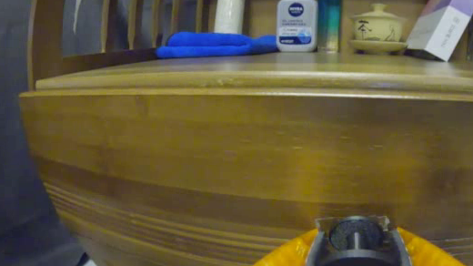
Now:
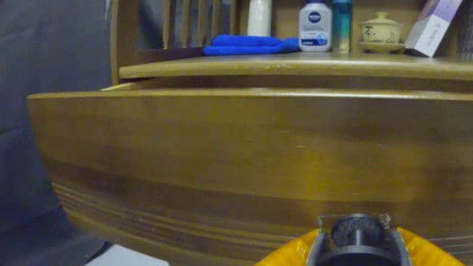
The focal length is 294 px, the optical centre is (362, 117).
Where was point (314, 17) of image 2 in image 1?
[295, 10]
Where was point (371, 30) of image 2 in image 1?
[367, 25]
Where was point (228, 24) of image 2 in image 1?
[194, 19]
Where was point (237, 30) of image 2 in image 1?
[204, 26]
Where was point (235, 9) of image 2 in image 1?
[202, 2]
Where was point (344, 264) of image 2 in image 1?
on the gripper
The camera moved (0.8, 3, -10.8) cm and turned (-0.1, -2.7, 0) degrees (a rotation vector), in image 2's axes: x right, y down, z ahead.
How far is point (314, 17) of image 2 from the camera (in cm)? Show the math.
In image 1: (295, 10)
Lens distortion: too large to triangulate
Depth ≈ 55.6 cm
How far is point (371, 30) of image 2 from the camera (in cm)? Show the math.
In image 1: (367, 25)
Lens distortion: too large to triangulate
Depth ≈ 54.5 cm
